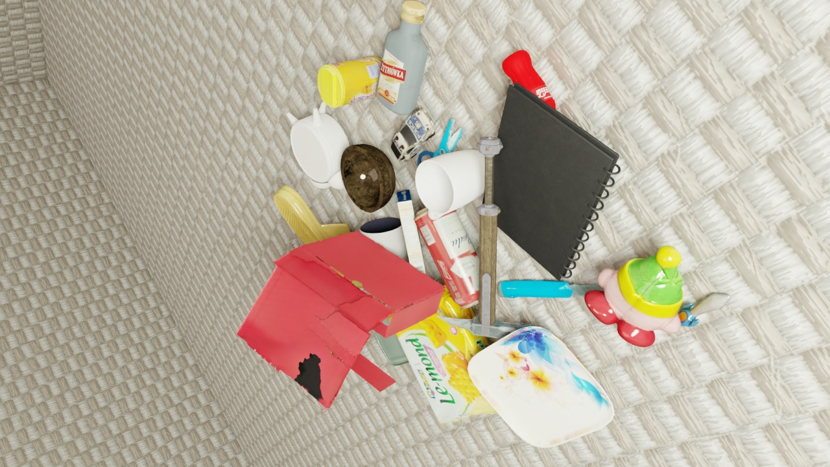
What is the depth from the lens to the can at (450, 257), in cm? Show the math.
Edges: (425, 208), (474, 305)
Actual size across the line of sight ≈ 17.3 cm
Apparent size = sqrt((474 - 425)^2 + (305 - 208)^2) = 109 px
Focal length ≈ 600 px
Distance from the camera = focal length * actual size / apparent size = 600 * 17.3 / 109 = 95.2 cm
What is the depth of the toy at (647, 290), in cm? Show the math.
Edges: (584, 296), (729, 298)
Actual size across the line of sight ≈ 16.6 cm
Apparent size = sqrt((729 - 584)^2 + (298 - 296)^2) = 145 px
Distance from the camera = focal length * actual size / apparent size = 600 * 16.6 / 145 = 68.7 cm
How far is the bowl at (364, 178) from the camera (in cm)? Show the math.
Edges: (368, 144), (368, 212)
Actual size across the line of sight ≈ 12.0 cm
Apparent size = 212 - 144 = 68 px
Distance from the camera = focal length * actual size / apparent size = 600 * 12.0 / 68 = 105.9 cm
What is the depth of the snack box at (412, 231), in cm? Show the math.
Edges: (404, 189), (419, 270)
Actual size across the line of sight ≈ 14.1 cm
Apparent size = sqrt((419 - 404)^2 + (270 - 189)^2) = 82 px
Distance from the camera = focal length * actual size / apparent size = 600 * 14.1 / 82 = 103.2 cm
